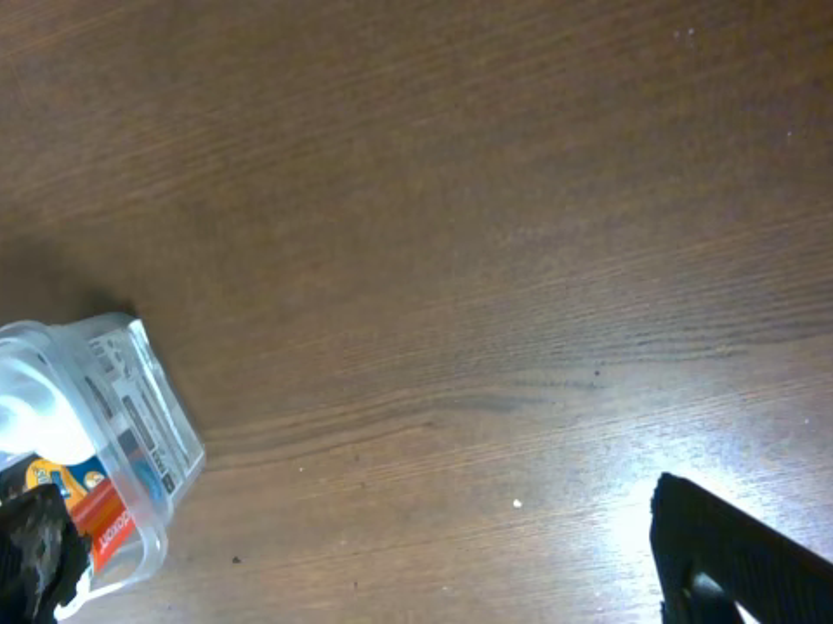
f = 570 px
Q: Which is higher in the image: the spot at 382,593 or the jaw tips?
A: the jaw tips
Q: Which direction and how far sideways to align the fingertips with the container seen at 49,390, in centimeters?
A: 12.7 left
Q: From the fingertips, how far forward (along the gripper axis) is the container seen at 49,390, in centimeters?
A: 13.6
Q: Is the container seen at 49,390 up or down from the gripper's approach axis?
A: down
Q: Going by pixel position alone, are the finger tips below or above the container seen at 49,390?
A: below
